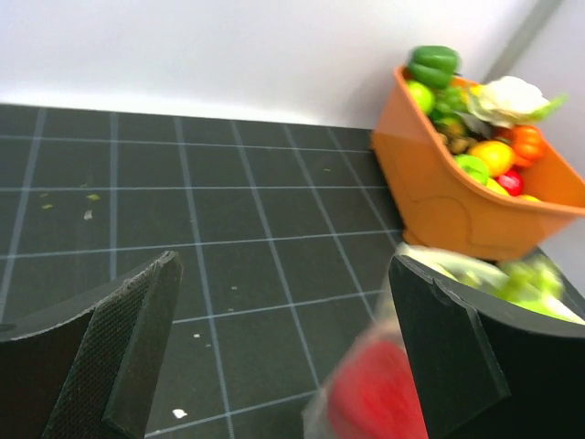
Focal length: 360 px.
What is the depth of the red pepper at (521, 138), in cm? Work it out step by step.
Physical size ≈ 7.2 cm
Edges: (514, 126), (535, 160)
Apparent size = sqrt((535 - 514)^2 + (160 - 126)^2) = 40 px
Depth = focal length * physical size / apparent size = 360 * 7.2 / 40 = 64.8 cm
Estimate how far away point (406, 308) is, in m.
0.13
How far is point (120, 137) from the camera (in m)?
0.57
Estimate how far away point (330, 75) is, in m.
0.71
